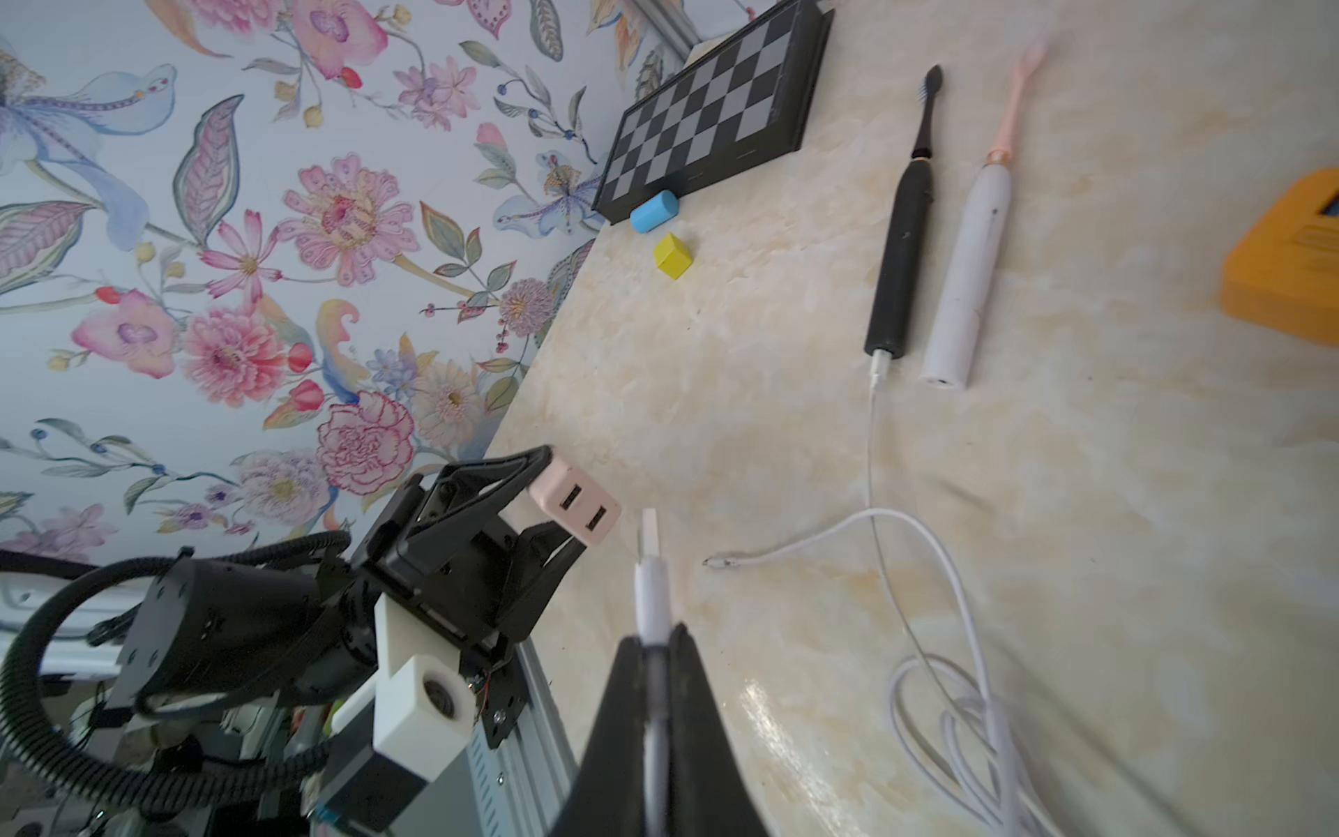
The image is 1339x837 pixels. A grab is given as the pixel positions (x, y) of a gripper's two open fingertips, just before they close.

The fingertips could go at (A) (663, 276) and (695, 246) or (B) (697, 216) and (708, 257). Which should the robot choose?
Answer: A

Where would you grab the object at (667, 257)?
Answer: [[667, 297], [691, 227]]

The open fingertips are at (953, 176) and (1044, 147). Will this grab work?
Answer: No

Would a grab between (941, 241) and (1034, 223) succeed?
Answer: Yes

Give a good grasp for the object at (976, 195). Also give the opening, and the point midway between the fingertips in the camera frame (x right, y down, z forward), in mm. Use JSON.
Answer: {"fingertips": [[949, 229], [1029, 217]], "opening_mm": 43, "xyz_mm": [209, -104, 292]}

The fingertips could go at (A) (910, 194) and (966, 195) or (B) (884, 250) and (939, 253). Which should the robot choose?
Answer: B

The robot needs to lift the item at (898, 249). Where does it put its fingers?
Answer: [[874, 282], [940, 274]]

